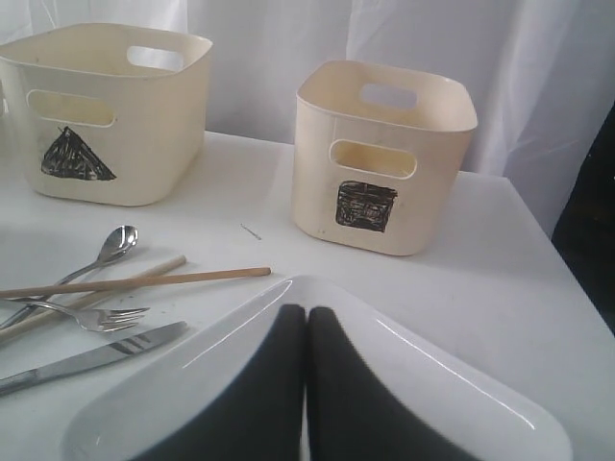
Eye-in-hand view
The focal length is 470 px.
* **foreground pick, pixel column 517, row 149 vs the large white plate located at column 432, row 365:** large white plate located at column 432, row 365
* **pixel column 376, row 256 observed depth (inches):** 19.1
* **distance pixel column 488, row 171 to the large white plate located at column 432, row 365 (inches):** 19.9
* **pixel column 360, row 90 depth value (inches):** 24.8
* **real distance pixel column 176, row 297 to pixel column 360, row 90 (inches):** 14.7
